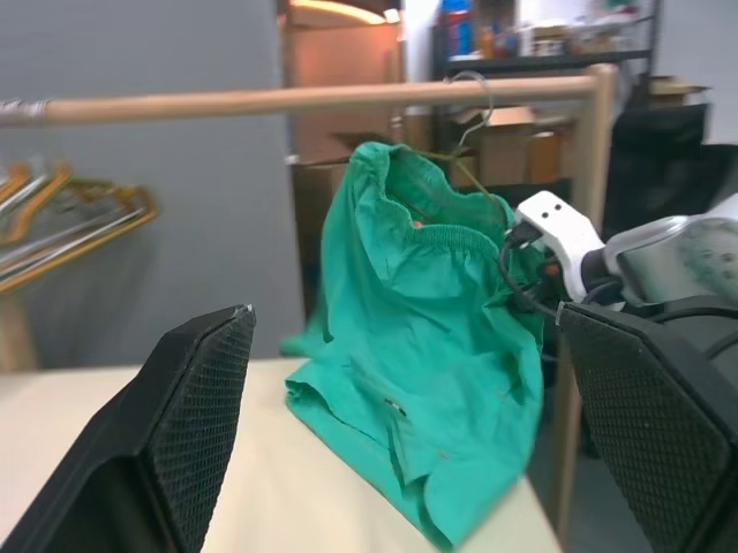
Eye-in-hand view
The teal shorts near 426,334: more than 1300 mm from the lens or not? nope
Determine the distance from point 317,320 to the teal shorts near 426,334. about 136 mm
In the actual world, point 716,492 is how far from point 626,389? about 20 mm
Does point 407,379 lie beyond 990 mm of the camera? nope
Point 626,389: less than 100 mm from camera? yep
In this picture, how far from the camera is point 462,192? about 561 mm
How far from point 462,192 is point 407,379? about 239 mm
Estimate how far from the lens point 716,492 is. about 61 mm
